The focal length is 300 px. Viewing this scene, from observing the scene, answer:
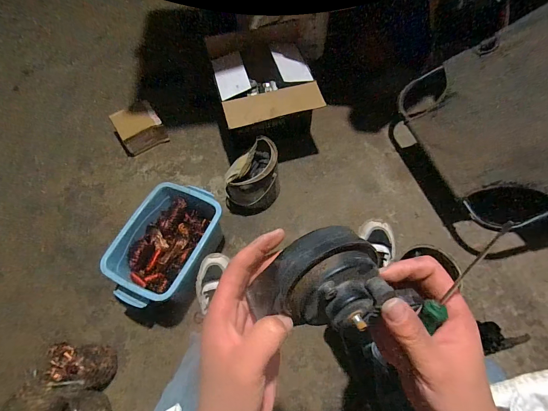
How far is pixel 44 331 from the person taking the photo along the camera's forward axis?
759mm

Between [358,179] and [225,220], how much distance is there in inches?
16.77

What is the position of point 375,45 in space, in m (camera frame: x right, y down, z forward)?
(0.313, -0.490, 0.922)

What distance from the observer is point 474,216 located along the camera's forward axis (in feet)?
2.328

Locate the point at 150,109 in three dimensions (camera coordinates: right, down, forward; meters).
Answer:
(-0.406, -0.314, 0.986)

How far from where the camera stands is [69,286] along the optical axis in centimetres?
81.8

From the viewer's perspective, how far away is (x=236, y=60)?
2.814 ft

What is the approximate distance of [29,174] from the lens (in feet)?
3.238

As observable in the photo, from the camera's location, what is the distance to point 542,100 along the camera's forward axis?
73.8 centimetres

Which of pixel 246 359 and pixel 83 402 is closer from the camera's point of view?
pixel 246 359

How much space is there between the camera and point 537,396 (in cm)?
26.0

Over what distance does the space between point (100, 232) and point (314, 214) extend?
2.075ft

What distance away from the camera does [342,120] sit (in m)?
1.038

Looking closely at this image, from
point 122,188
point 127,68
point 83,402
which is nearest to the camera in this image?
point 83,402

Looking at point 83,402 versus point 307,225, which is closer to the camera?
point 83,402

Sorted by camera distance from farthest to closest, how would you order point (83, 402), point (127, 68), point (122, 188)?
point (127, 68)
point (122, 188)
point (83, 402)

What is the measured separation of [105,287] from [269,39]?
82.4 centimetres

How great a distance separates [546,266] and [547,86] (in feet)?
1.465

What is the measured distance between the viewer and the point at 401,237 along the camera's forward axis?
846 mm

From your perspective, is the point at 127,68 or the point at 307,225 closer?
the point at 307,225

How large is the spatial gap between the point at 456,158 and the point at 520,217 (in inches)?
7.82

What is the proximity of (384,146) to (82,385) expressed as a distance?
1010 millimetres

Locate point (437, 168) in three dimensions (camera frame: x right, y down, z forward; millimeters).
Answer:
(431, -98, 793)
